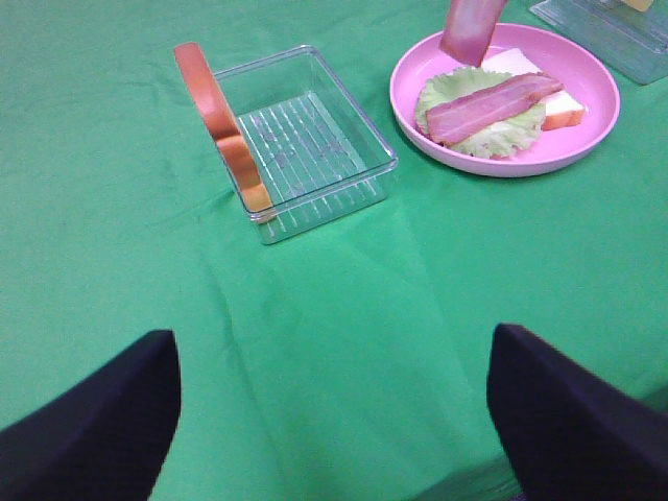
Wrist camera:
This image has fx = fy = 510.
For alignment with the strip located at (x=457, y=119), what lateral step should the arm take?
Right by 11.8 cm
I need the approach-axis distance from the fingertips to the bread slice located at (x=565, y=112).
38.4 cm
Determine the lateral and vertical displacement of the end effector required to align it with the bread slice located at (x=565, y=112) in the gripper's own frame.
Right by 22.2 cm, up by 0.2 cm
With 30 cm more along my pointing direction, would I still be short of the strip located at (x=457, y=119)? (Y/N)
Y
